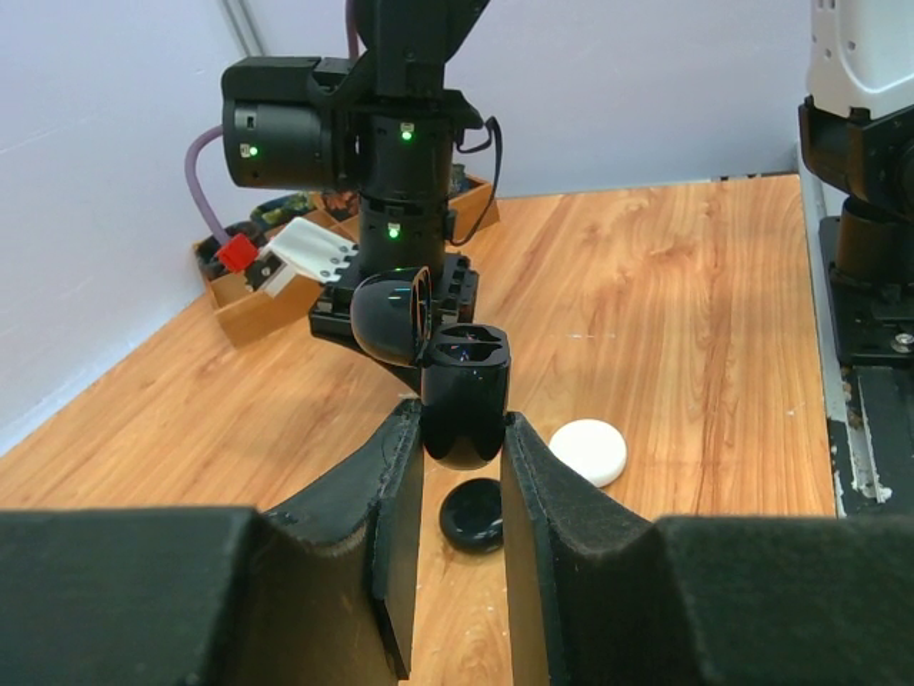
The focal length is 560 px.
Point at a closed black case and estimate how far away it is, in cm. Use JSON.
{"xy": [473, 516], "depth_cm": 32.8}
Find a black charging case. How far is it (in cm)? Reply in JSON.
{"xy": [466, 389], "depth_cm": 11.9}
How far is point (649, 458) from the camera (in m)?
0.352
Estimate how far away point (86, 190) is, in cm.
64.2
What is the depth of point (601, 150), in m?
0.752
